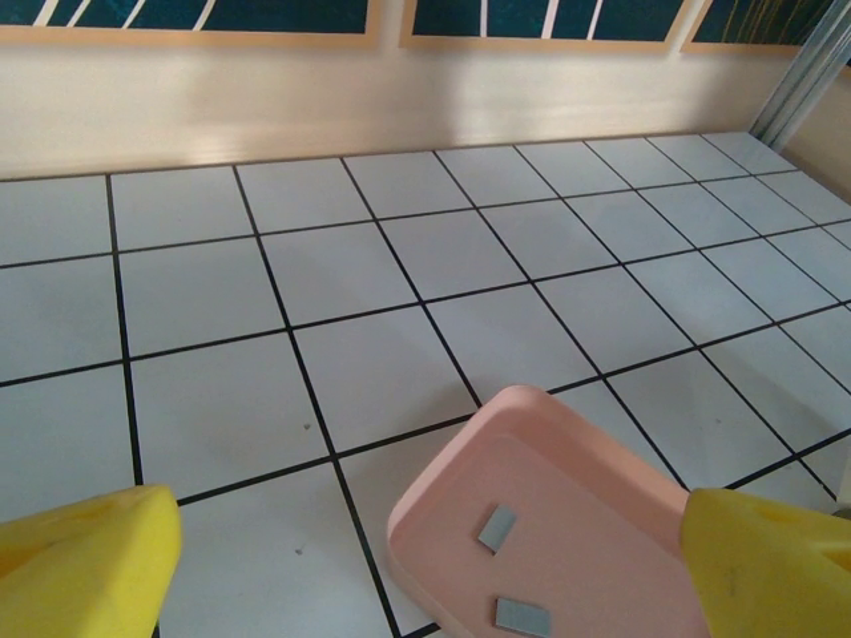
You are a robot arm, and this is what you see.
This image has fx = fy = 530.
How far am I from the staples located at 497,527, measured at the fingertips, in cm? 21.1
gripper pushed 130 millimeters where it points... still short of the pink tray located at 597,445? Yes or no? Yes
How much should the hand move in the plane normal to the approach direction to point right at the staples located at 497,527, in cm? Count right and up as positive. [3.9, -15.5]
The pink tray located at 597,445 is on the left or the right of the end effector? right
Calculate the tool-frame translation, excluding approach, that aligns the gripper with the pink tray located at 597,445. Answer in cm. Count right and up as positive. [9.6, -12.2]
